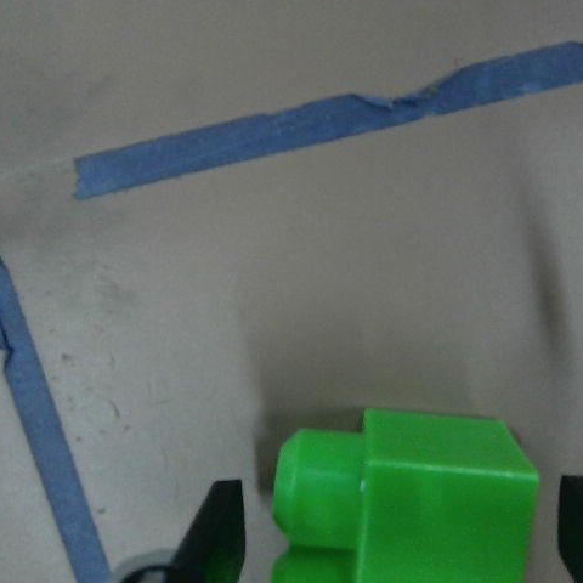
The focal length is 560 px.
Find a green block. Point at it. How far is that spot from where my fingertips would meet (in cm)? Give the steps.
Where the fingertips would meet: at (398, 494), depth ≈ 16.0 cm
Green block: at (418, 498), depth ≈ 12.2 cm
Forward = object depth - fingertip depth = 12.2 - 16.0 = -3.8 cm
Right of the fingertips ≈ 0.2 cm
Down from the fingertips ≈ -1.3 cm
Total distance = sqrt(forward^2 + right^2 + down^2) = sqrt((-3.8)^2 + 0.2^2 + (-1.3)^2) = 4.0 cm
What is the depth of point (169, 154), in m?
0.14
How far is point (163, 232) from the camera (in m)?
0.14
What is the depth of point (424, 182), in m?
0.14
